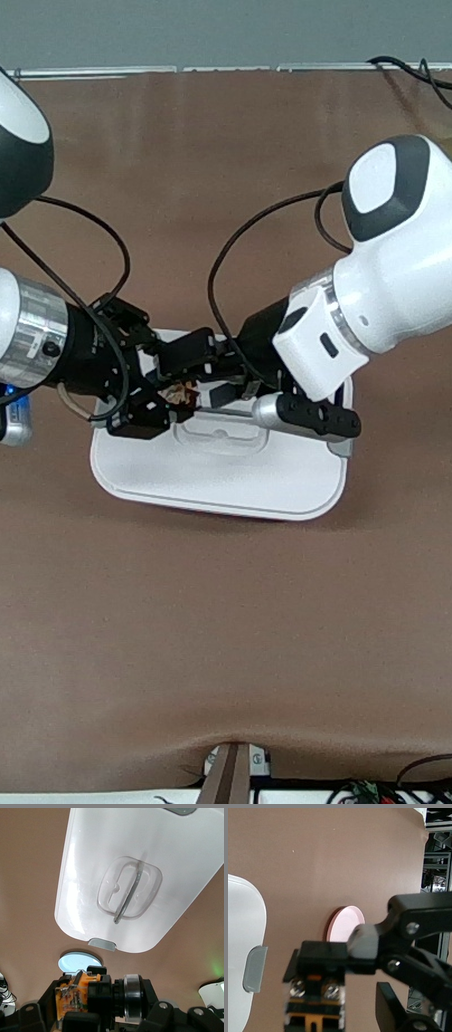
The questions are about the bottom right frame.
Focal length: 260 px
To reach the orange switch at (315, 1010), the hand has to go right.
